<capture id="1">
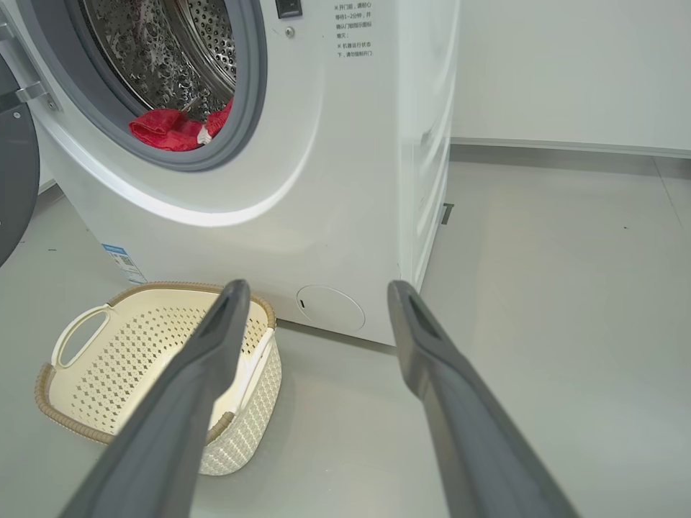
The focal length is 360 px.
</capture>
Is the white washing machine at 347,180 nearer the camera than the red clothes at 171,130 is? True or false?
true
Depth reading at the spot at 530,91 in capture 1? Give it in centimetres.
78.6 cm
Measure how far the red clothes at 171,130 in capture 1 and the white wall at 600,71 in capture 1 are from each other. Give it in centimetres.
77.9 cm
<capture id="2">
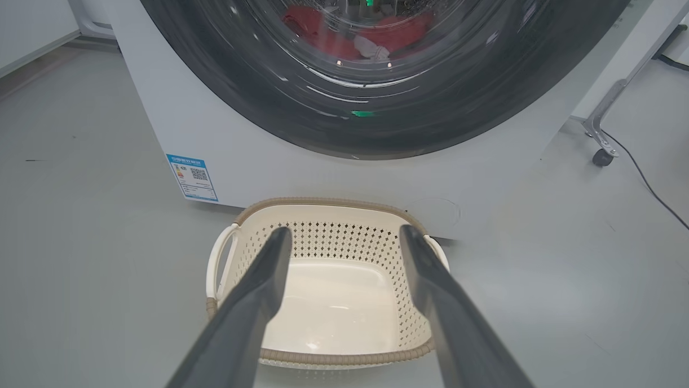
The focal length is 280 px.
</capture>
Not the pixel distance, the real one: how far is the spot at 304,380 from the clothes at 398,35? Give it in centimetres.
45.5 cm
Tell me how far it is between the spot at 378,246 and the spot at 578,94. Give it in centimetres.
32.4 cm
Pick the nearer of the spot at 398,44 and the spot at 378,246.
the spot at 398,44
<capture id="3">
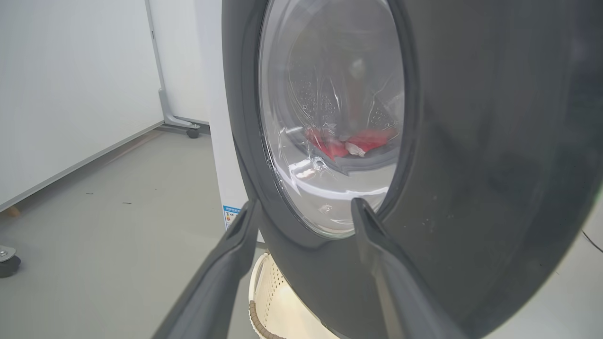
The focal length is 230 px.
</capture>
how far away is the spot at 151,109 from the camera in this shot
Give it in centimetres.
102.3 cm
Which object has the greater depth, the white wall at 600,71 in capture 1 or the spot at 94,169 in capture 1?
the white wall at 600,71 in capture 1
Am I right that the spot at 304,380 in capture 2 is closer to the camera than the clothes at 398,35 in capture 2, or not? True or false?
false
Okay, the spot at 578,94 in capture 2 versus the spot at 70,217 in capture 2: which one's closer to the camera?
the spot at 578,94 in capture 2
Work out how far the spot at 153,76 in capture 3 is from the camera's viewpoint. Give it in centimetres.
99.2 cm
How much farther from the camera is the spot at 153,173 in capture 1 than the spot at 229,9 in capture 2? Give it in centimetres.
22.5 cm
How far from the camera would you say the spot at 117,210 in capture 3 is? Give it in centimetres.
60.6 cm
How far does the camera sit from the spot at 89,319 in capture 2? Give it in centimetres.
34.5 cm
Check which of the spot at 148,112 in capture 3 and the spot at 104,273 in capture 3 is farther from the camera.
the spot at 148,112 in capture 3
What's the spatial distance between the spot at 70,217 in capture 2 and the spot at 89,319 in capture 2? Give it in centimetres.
18.3 cm
